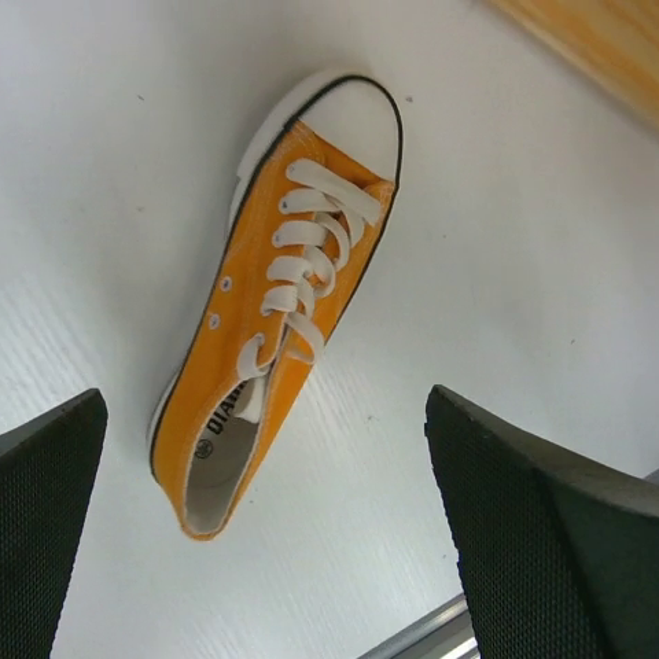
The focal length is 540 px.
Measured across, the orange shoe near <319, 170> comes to 68 mm.
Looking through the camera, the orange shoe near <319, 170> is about 254 mm away.
